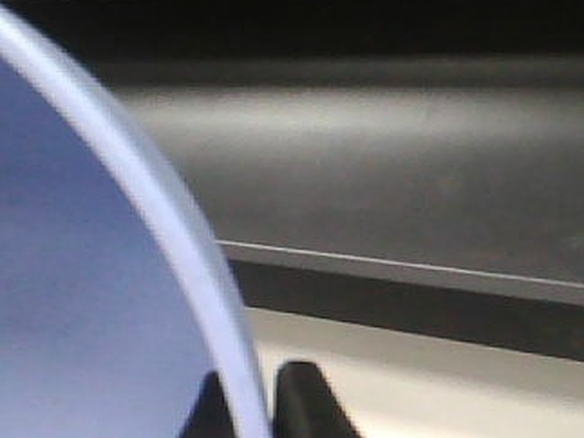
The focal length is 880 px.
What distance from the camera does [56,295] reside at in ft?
0.459

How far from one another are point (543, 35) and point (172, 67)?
178 millimetres

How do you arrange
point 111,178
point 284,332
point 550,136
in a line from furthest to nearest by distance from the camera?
point 284,332 → point 550,136 → point 111,178

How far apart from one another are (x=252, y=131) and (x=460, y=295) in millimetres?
131

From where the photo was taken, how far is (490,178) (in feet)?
1.079

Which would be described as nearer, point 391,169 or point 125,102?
point 391,169

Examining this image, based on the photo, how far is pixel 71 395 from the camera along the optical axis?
14.3 cm

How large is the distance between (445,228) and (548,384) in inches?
3.17

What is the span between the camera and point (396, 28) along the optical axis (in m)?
0.357

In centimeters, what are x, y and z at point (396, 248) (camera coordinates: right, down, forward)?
(4.0, 1.1, 33.7)

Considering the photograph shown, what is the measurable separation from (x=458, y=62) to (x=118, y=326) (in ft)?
0.789

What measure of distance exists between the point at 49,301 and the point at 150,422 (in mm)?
25

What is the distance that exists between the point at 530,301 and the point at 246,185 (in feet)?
0.451

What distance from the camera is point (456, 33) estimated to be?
34.4cm

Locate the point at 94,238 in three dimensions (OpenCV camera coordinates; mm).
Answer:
(-30, 3, 134)

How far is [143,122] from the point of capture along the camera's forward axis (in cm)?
42.9

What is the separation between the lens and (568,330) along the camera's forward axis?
0.962 ft

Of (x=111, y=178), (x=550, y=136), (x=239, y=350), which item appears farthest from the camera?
(x=550, y=136)

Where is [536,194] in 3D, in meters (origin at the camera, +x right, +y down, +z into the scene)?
(0.087, -0.009, 0.319)

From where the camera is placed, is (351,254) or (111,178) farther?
(351,254)

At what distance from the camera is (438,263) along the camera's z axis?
1.071 ft

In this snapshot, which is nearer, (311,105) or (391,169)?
(391,169)

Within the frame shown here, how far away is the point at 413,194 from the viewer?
0.342 m
